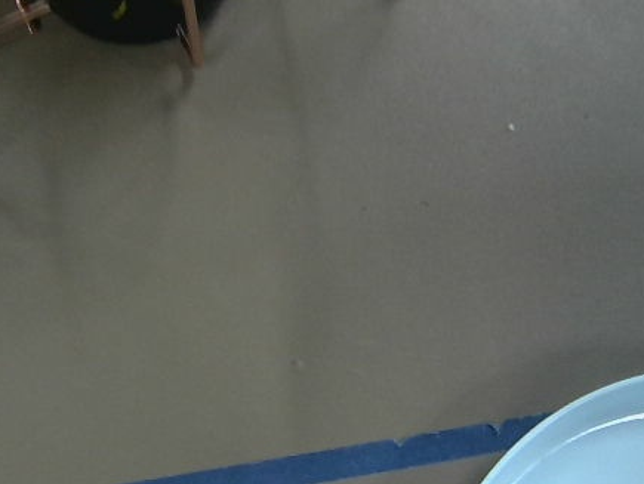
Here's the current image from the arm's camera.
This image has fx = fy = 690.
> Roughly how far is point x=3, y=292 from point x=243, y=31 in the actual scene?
12.0 centimeters
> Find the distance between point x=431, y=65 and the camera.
25.0 centimeters
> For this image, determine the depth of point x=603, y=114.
25.4 centimeters
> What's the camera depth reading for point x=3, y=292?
21.4 centimeters
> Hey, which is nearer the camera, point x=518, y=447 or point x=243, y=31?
point x=518, y=447
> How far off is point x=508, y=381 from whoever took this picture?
22.8 centimeters
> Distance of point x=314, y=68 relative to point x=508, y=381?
12.5 centimeters
